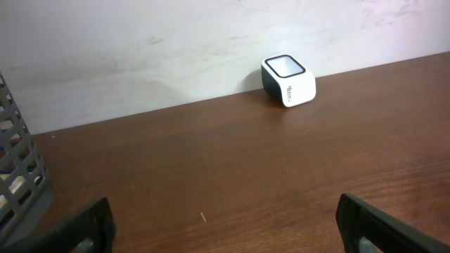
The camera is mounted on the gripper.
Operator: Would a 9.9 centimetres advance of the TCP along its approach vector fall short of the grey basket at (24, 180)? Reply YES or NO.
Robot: YES
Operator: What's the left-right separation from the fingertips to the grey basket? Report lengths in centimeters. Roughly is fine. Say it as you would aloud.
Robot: Left by thirty centimetres
